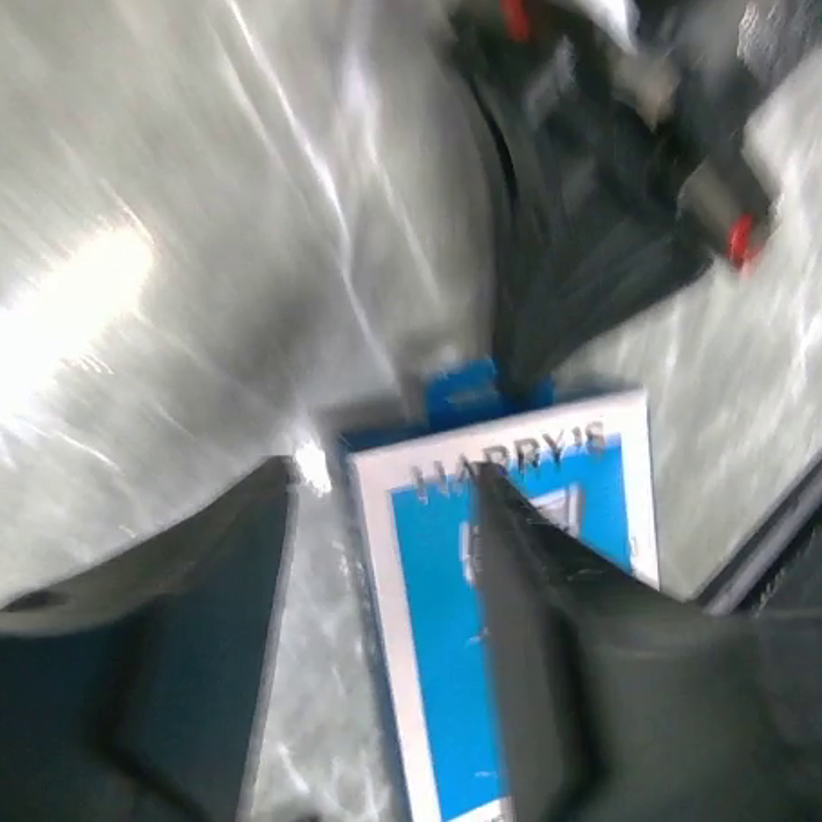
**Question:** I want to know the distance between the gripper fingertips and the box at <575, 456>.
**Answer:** approx. 126 mm

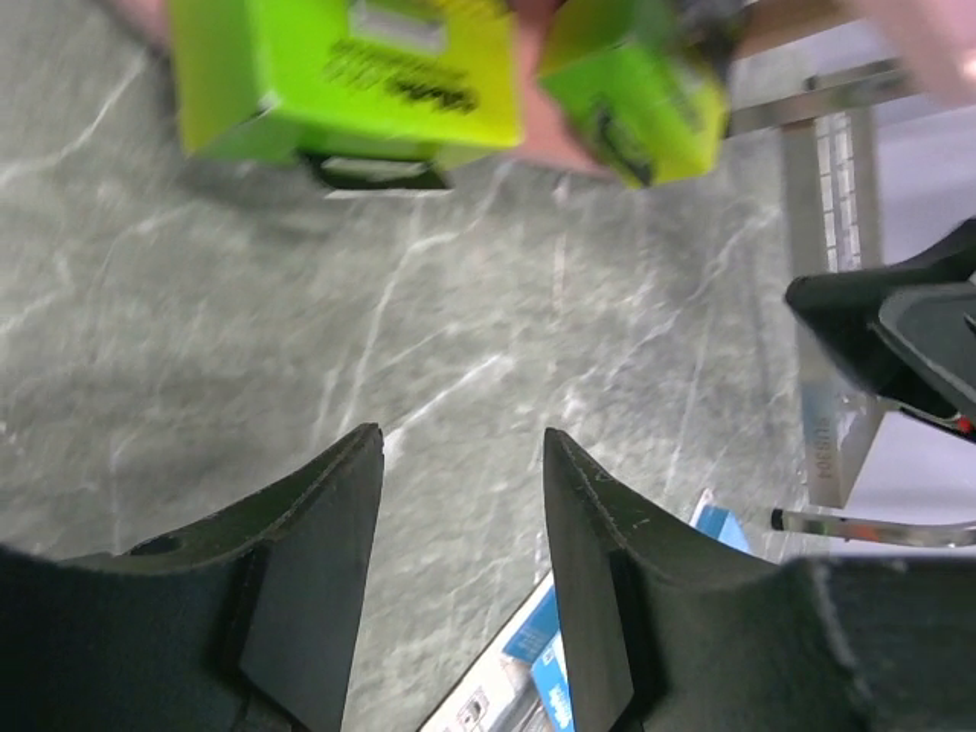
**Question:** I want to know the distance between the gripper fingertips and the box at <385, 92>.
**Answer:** approx. 104 mm

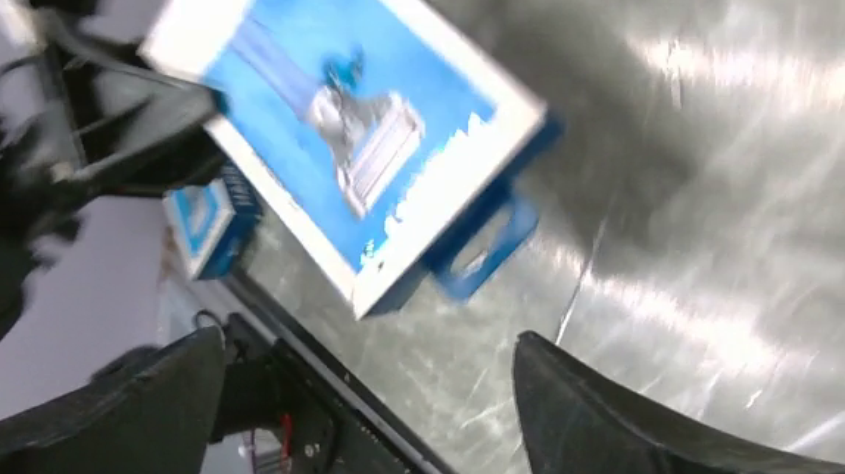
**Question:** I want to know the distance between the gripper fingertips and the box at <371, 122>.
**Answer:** approx. 111 mm

